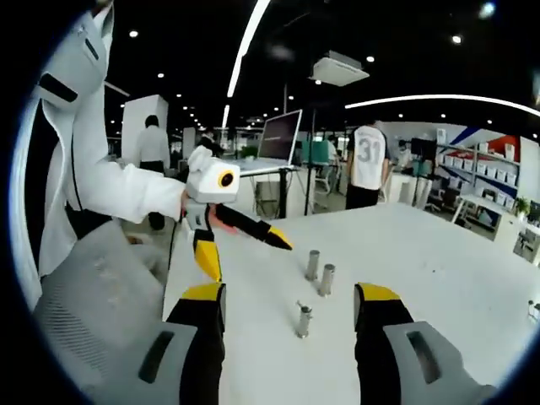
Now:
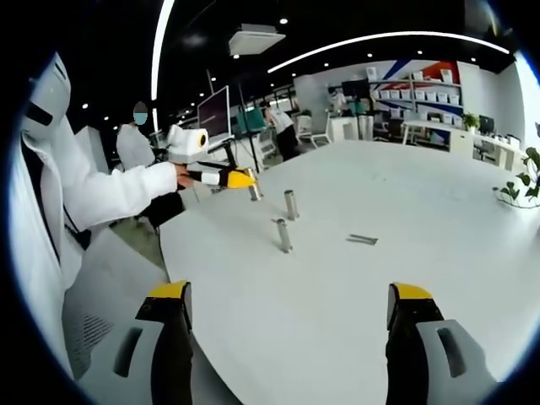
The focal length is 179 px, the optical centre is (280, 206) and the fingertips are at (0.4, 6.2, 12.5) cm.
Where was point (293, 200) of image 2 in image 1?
[331, 277]
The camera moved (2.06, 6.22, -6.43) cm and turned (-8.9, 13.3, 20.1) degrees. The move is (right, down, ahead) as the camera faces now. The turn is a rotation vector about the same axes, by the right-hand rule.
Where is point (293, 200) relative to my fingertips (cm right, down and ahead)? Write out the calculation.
In image 1: (331, 277)
Lens distortion: too large to triangulate
Depth: about 36.8 cm
Right of the camera: about 2.6 cm
Down from the camera: about -1.4 cm
Offset = (right, down, depth) - fingertips = (2.6, -1.4, 36.8) - (0.4, 6.2, 12.5) = (2.2, -7.6, 24.3) cm
Would the fingertips close on that exact spot? no
